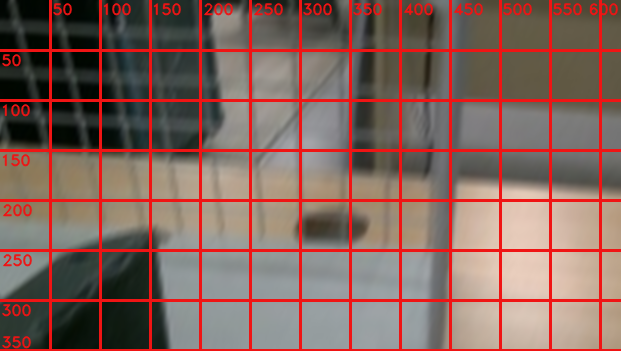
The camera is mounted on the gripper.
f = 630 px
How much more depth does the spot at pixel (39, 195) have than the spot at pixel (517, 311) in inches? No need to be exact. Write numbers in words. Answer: Six inches
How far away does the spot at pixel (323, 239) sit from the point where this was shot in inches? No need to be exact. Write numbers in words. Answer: Sixteen inches
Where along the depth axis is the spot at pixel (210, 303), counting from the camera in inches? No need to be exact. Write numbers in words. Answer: Fourteen inches
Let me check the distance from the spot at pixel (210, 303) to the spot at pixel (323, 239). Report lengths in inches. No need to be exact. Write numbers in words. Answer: Four inches
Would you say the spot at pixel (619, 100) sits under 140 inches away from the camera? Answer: Yes
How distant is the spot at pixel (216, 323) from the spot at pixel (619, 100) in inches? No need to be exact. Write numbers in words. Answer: Fifty-eight inches
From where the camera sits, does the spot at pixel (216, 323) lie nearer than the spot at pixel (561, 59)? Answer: Yes
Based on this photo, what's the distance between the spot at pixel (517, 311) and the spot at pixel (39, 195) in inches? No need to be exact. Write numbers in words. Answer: Fourteen inches
